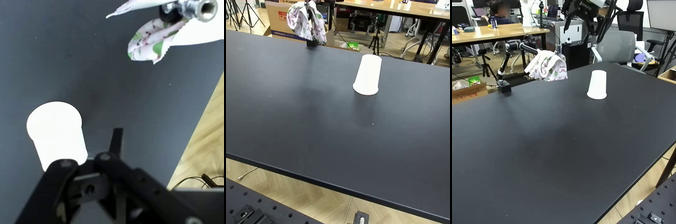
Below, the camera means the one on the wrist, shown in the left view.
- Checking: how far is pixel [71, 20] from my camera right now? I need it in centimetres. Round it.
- Approximately 35 centimeters.
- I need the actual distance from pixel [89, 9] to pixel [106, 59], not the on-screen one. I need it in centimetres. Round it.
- Best guess: 8 centimeters.
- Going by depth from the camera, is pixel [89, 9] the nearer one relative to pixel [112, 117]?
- yes
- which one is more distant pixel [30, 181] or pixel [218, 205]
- Pixel [30, 181], it's more distant.
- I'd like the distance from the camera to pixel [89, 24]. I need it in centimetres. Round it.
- Depth: 36 centimeters.
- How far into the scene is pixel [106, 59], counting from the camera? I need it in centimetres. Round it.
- Roughly 39 centimeters from the viewpoint.
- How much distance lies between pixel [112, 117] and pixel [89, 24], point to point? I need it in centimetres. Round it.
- Around 17 centimeters.
